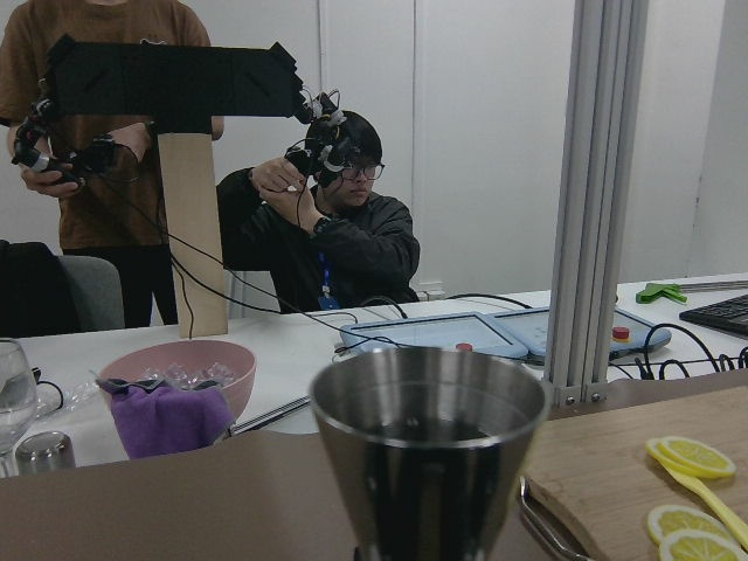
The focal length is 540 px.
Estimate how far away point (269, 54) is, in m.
1.000
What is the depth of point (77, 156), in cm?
114.5
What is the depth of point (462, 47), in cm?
249.6
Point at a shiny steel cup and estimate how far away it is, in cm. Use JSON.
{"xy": [427, 429], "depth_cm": 12.8}
